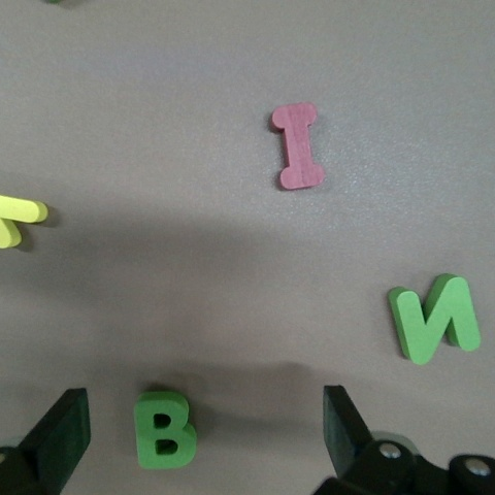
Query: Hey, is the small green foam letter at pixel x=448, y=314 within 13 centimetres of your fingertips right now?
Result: Yes
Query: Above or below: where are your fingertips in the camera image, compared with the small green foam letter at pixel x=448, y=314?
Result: Below
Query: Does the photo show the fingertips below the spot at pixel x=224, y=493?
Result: No
